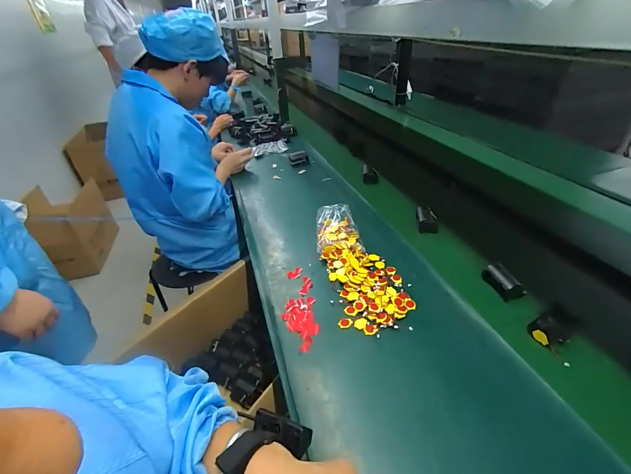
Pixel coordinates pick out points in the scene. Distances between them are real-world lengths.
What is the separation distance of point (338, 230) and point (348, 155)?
58.6cm

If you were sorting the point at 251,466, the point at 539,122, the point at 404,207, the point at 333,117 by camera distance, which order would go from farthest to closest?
the point at 333,117
the point at 539,122
the point at 404,207
the point at 251,466

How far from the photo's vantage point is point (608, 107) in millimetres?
1539

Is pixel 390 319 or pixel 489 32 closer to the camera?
pixel 489 32

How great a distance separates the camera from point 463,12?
41.9cm

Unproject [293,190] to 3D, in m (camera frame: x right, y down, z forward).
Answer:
(-0.075, -0.159, 1.042)

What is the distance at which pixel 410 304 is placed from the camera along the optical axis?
564 millimetres

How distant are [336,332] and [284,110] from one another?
1.456 meters

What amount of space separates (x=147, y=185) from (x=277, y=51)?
4.119 ft

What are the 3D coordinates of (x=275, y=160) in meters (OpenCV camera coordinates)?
(-0.163, -0.314, 1.243)

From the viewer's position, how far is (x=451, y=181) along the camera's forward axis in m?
1.033

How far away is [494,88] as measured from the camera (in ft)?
5.503

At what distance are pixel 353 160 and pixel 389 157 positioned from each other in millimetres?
189

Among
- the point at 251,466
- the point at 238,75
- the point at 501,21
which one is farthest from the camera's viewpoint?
the point at 238,75

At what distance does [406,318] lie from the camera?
541 mm

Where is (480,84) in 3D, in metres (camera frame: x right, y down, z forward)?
(0.972, -0.896, 1.777)

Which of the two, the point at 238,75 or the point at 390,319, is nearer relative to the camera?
the point at 390,319

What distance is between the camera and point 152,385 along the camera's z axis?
32.2 centimetres

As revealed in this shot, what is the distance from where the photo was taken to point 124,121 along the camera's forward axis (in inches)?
32.59

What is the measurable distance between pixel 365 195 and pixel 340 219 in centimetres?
20.0

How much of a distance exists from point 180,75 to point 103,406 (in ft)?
3.057

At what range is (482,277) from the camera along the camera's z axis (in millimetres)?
604

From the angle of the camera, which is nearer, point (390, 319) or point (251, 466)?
point (251, 466)
